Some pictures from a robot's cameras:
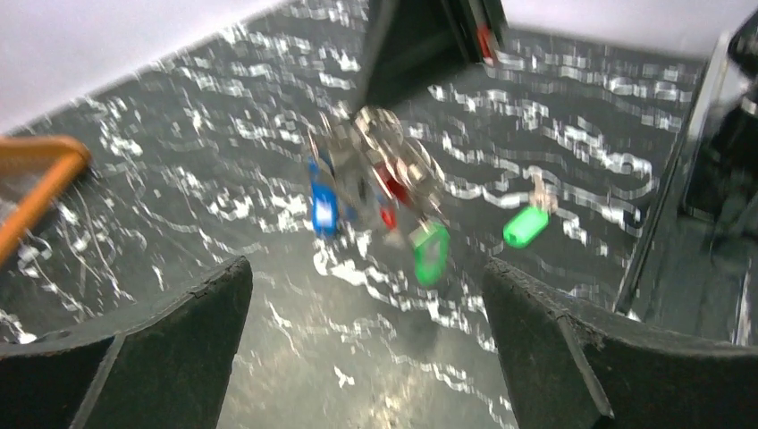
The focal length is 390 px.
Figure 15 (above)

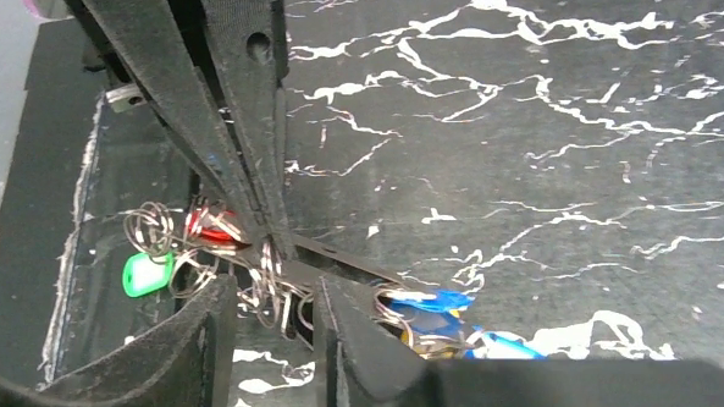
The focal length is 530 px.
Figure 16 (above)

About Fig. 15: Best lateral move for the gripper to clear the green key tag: left.
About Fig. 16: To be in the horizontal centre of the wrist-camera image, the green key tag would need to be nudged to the right.
